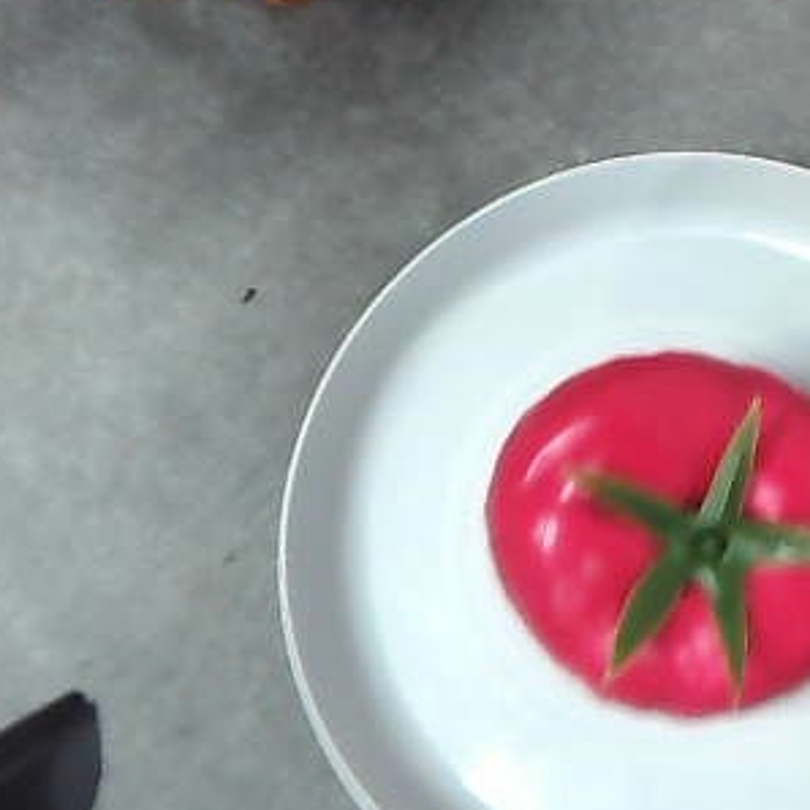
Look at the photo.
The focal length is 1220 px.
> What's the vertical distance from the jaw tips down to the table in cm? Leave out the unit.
17.3
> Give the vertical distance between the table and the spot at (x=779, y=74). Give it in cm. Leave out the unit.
0.0
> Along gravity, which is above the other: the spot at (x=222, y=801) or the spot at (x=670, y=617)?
spot at (x=670, y=617)
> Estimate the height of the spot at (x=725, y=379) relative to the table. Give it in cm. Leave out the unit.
5.6
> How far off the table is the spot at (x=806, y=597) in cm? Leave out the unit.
5.2
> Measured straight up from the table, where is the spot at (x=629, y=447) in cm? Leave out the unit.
6.3
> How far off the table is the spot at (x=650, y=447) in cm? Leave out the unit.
6.2
